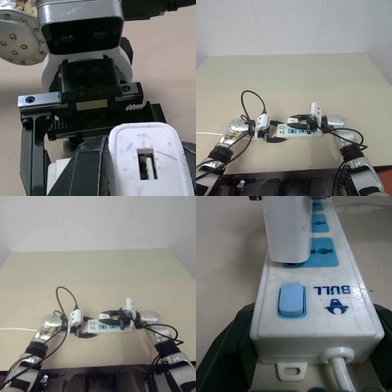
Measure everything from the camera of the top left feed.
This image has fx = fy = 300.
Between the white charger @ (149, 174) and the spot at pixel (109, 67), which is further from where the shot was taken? the spot at pixel (109, 67)
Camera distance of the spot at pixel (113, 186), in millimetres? 74 mm
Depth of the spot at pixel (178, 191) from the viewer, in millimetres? 71 mm
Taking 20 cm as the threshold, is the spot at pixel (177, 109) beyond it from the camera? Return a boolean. true
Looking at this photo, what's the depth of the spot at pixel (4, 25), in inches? 9.8 in
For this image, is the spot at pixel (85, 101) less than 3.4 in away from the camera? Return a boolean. false
